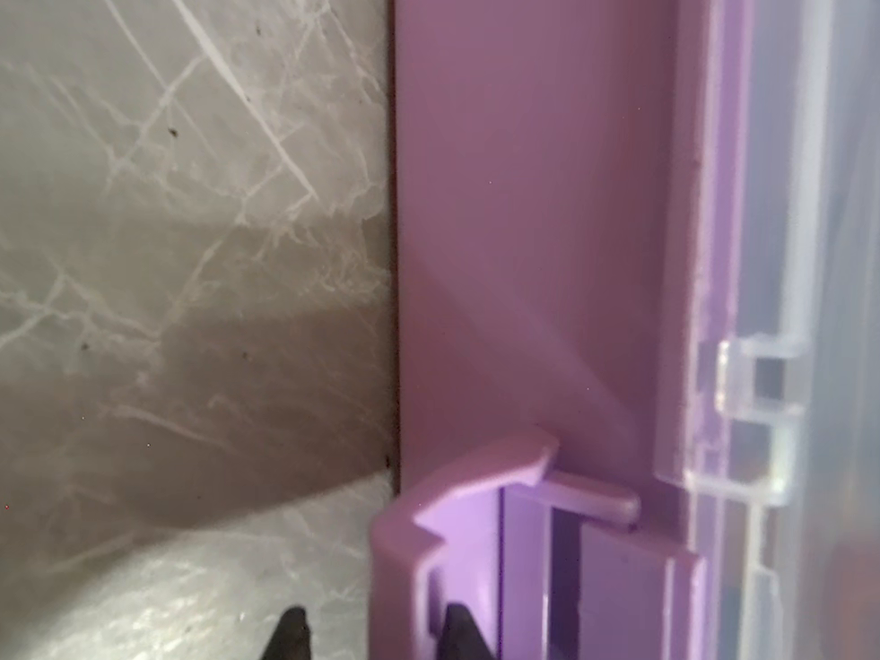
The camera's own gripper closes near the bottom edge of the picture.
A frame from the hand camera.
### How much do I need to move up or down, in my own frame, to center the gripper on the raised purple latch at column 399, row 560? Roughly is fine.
up: 0.02m

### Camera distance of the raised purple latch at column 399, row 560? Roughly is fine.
roughly 0.08m

